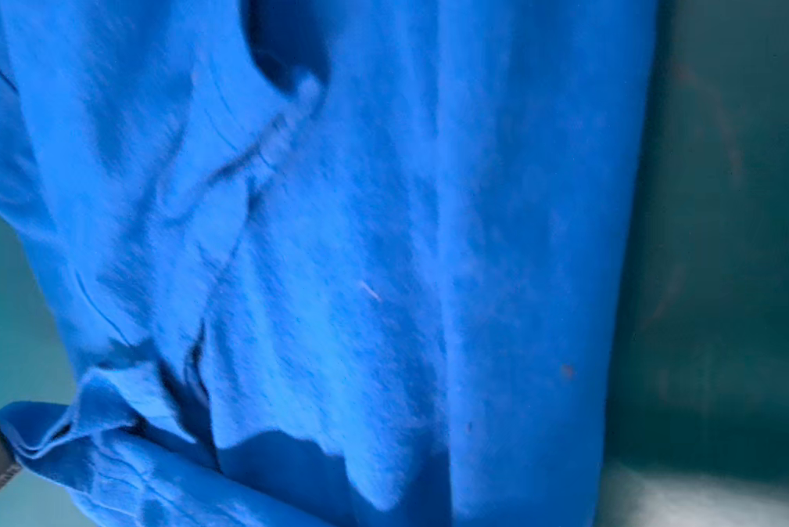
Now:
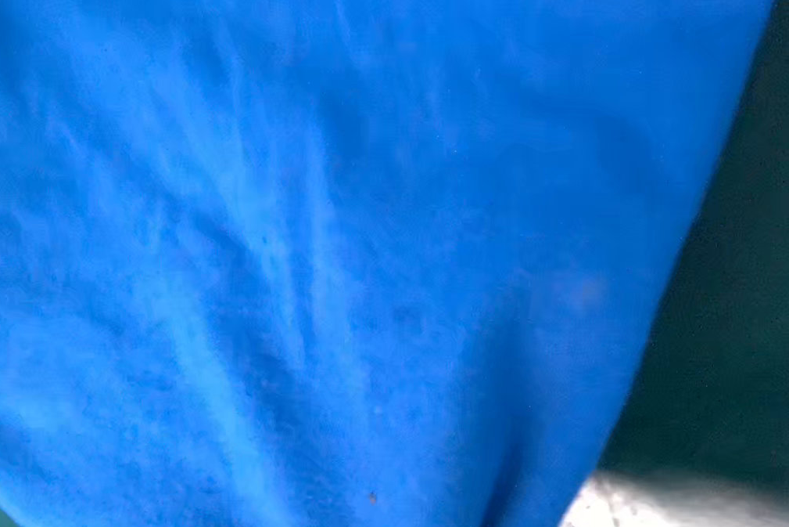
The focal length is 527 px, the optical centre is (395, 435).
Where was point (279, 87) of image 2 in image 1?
out of view
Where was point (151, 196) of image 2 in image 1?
out of view
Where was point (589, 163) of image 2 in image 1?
out of view
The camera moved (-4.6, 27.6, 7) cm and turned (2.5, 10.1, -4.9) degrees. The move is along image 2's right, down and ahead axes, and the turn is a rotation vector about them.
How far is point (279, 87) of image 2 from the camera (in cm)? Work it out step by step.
Match in image 1: out of view, so can't triangulate
Depth ≈ 10.7 cm
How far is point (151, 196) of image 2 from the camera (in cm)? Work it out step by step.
Match in image 1: out of view, so can't triangulate
Depth ≈ 12.7 cm
